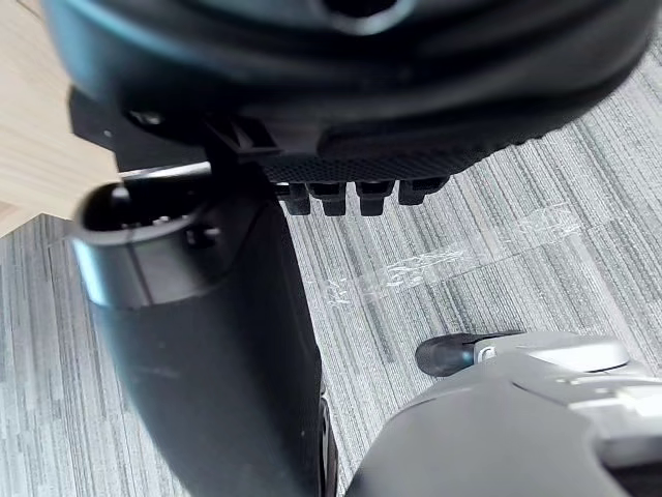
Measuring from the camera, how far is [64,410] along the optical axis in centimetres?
79.8

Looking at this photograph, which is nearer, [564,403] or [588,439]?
[588,439]

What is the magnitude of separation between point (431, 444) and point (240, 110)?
0.100m

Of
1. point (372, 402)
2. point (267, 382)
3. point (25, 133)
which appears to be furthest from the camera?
point (372, 402)

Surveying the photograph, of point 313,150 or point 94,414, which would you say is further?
point 94,414

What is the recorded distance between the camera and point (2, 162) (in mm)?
344

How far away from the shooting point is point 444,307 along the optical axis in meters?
0.608

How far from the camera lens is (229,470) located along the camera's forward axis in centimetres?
5.7

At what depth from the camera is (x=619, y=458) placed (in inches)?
2.69

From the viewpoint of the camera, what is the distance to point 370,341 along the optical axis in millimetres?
634

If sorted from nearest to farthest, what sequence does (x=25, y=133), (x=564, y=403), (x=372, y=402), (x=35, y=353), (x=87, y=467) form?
(x=564, y=403) < (x=25, y=133) < (x=372, y=402) < (x=87, y=467) < (x=35, y=353)

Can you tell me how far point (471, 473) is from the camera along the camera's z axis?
0.249 ft

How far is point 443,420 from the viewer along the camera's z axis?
10.4cm

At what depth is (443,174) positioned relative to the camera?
0.083 metres

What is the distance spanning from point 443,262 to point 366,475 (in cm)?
57.4

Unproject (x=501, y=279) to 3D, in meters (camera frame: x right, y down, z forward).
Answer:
(0.307, 0.051, 0.589)

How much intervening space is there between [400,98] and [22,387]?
1267 millimetres

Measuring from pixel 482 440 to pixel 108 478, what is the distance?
991 millimetres

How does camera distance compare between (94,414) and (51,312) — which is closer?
(94,414)

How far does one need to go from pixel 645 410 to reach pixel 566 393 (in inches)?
0.91

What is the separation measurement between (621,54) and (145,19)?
6.9cm

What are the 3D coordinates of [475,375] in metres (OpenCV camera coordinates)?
(0.065, 0.059, 0.149)

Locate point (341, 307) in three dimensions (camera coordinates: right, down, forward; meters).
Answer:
(0.009, 0.117, 0.662)
